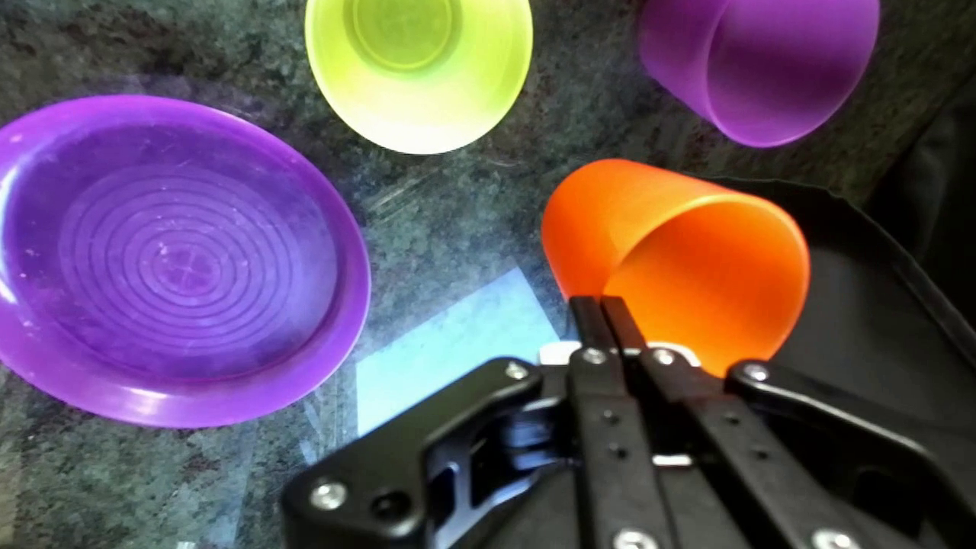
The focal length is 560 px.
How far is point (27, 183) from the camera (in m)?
0.26
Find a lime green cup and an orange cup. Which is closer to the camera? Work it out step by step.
Lime green cup: at (418, 99), depth ≈ 25.4 cm
Orange cup: at (602, 218), depth ≈ 18.4 cm
Comparison: 18.4 < 25.4
Closer: orange cup
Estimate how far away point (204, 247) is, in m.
0.29
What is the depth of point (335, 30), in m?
0.23
